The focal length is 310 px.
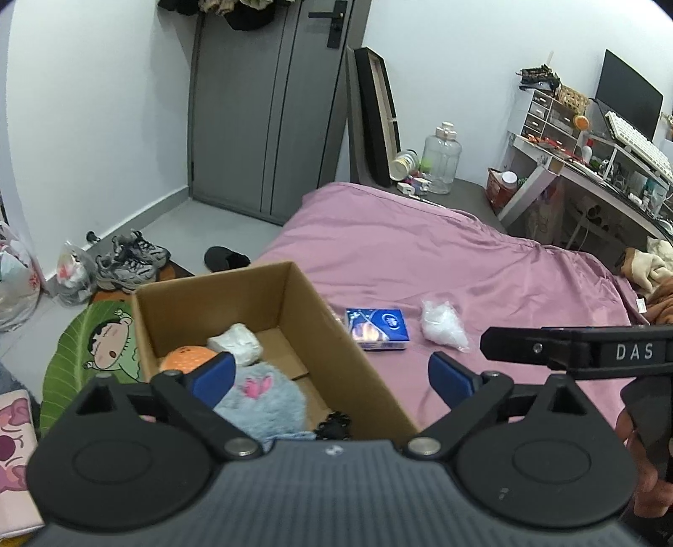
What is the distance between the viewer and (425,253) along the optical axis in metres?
0.537

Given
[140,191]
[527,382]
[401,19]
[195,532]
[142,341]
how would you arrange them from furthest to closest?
[140,191] > [401,19] > [527,382] > [142,341] > [195,532]

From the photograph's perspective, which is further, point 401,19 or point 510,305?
point 401,19

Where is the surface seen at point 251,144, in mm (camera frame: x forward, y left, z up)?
(1300, 372, 619)

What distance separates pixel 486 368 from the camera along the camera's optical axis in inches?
13.86

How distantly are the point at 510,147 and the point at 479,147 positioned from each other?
13.2 cm

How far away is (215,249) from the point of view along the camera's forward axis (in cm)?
115.6

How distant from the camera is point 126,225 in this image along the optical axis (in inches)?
45.16

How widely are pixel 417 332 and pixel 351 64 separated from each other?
68.7 centimetres

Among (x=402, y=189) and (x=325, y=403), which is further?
(x=402, y=189)

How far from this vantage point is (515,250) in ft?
2.016

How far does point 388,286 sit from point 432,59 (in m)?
0.971

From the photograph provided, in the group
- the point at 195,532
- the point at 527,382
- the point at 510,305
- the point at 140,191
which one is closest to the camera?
the point at 195,532

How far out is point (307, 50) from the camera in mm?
990

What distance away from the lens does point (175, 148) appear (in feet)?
4.252

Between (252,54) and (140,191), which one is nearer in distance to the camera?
(252,54)

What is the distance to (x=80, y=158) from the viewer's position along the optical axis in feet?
2.608

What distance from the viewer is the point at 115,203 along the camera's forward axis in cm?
105.6

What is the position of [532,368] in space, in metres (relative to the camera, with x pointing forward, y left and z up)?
(0.354, -0.272, -0.119)

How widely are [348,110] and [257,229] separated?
83.6 cm

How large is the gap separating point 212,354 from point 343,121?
3.664ft

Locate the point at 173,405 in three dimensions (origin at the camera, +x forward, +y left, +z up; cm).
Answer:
(7.2, 4.3, -3.4)

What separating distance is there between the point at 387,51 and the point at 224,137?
0.827 meters
